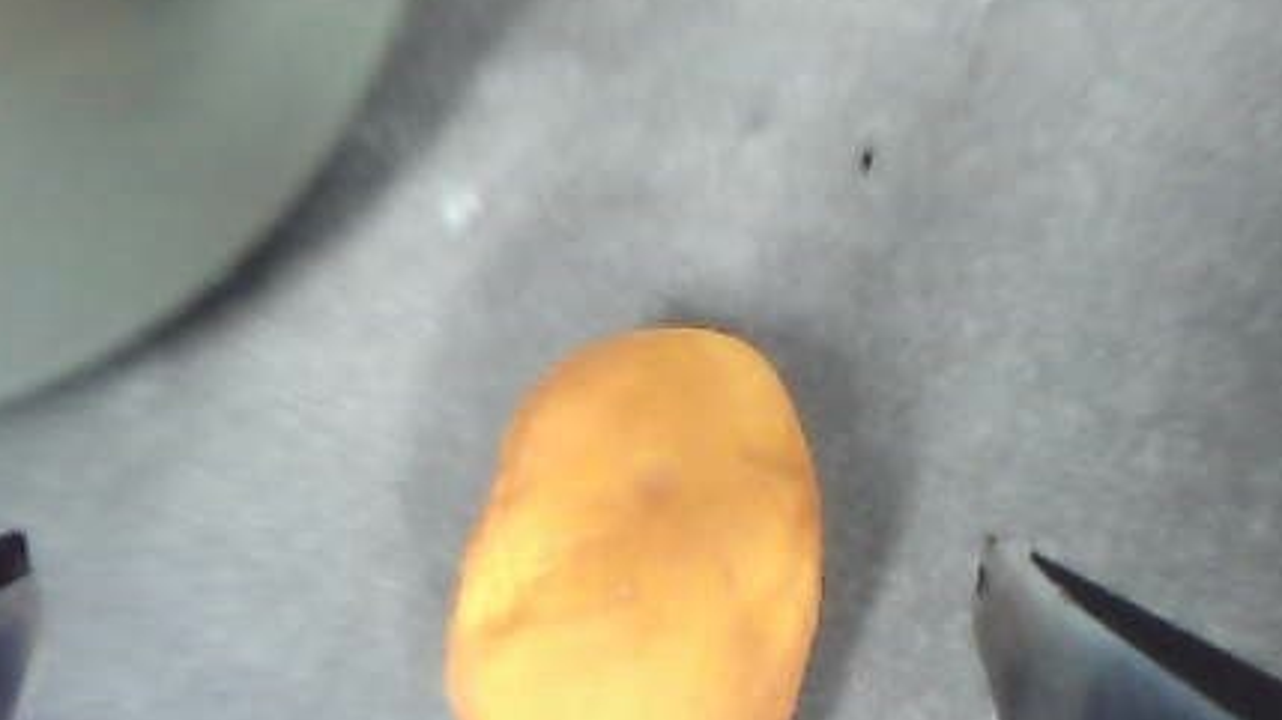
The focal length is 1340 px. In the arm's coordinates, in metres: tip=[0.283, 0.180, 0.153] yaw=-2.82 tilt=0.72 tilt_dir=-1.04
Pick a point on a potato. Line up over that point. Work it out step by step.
Potato: pixel (641, 604)
Where the gripper would land: (595, 640)
Gap right in the picture ≈ 0.007 m
Gap up in the picture ≈ 0.006 m
Picture right, in the arm's axes = (cos(yaw), sin(yaw)) = (cos(-2.82), sin(-2.82)) = (-0.949, -0.316)
Picture up, in the arm's axes = (-sin(yaw), cos(yaw)) = (0.316, -0.949)
Move = gap right × picture right + gap up × picture up = 0.007 × (-0.949, -0.316) + 0.006 × (0.316, -0.949) = (-0.005, -0.008) m
Goal = tip + move = (0.283, 0.180) + (-0.005, -0.008) = (0.278, 0.172) m
Length of the move = √((-0.005)² + (-0.008)²) = 0.009 m
Lined up already (within 0.02 m)? 0.009 < 0.02, so yes
